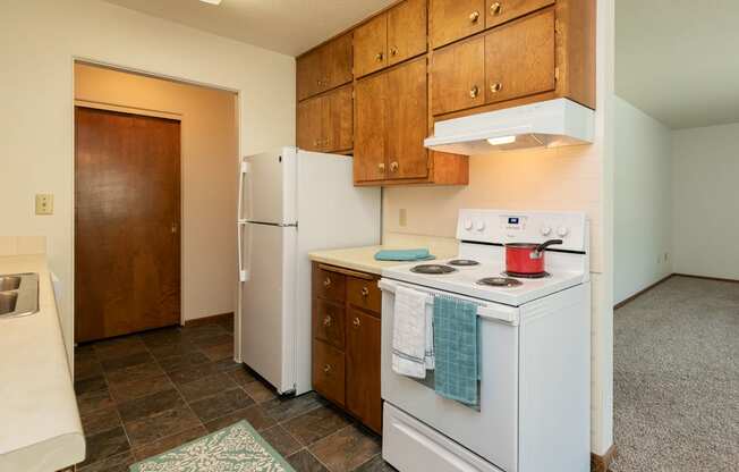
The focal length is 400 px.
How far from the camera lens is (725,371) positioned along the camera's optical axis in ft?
9.84

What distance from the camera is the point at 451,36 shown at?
83.4 inches

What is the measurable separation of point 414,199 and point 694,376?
2.44 metres

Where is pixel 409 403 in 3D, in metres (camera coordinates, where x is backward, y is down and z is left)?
(-1.80, 0.76, -0.18)

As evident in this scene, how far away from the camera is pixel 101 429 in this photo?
2.20 m

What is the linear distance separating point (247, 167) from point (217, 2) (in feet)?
3.45

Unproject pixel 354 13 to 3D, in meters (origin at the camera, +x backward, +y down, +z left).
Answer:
(-2.65, -1.48, 0.10)

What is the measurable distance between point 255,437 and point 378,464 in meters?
0.69

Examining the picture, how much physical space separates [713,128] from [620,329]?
4729mm

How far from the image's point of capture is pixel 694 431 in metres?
2.20

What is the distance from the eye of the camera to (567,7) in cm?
166

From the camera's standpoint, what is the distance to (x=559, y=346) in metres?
1.60

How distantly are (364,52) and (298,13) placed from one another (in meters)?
0.50

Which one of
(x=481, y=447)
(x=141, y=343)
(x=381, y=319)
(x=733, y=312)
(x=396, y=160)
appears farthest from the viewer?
(x=733, y=312)

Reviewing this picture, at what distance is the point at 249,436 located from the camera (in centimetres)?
215

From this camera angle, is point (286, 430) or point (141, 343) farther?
point (141, 343)

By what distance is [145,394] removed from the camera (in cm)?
263

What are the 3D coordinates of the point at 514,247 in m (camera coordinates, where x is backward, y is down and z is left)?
(-1.77, 0.05, -0.64)

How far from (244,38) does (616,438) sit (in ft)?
11.7

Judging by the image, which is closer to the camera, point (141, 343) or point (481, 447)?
point (481, 447)

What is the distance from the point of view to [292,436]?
2156 millimetres

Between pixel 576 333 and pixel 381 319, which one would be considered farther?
pixel 381 319

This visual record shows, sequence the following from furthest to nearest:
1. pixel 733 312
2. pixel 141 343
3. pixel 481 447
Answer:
1. pixel 733 312
2. pixel 141 343
3. pixel 481 447
